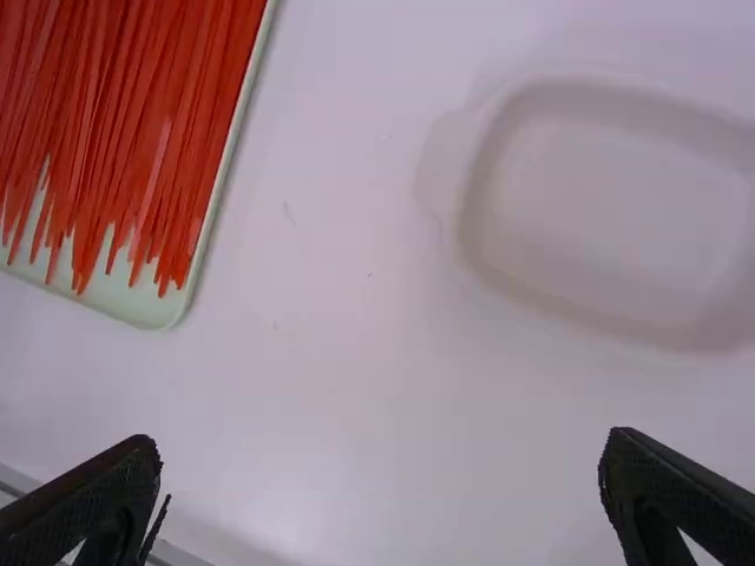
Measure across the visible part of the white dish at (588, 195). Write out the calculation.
True size ≈ 14.1 cm
Edge pixels: (565, 315), (632, 77)
Size in pixels = √((632 - 565)² + (315 - 77)²) = 247 px
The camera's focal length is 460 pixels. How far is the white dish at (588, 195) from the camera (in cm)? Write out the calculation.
Depth = focal length × true size / size in pixels = 460 × 14.1 / 247 = 26.3 cm
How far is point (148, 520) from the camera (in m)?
0.091
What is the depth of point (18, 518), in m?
0.062
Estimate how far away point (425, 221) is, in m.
0.312
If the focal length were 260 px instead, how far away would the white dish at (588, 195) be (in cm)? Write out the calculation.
Depth = focal length × true size / size in pixels = 260 × 14.1 / 247 = 14.8 cm
